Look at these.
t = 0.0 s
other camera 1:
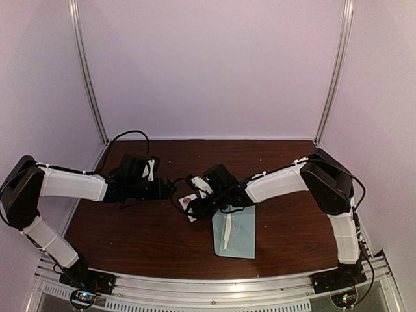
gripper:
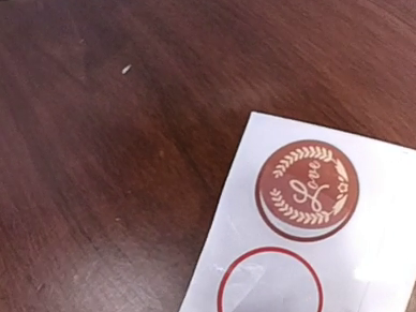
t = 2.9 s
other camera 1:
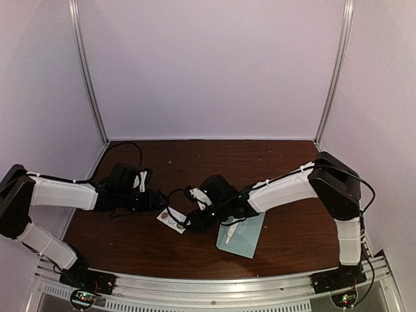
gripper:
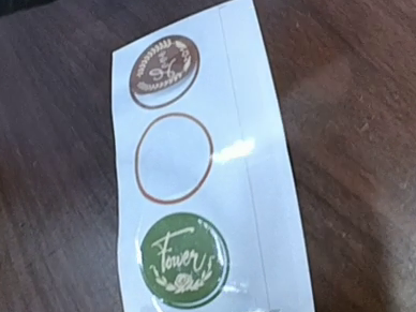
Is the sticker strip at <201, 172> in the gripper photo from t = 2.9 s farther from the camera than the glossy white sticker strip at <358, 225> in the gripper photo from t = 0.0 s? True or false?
true
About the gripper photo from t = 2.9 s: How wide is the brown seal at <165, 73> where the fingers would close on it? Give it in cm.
3.2
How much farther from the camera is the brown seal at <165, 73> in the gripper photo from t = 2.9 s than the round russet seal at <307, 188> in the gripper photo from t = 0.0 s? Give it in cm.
3.0
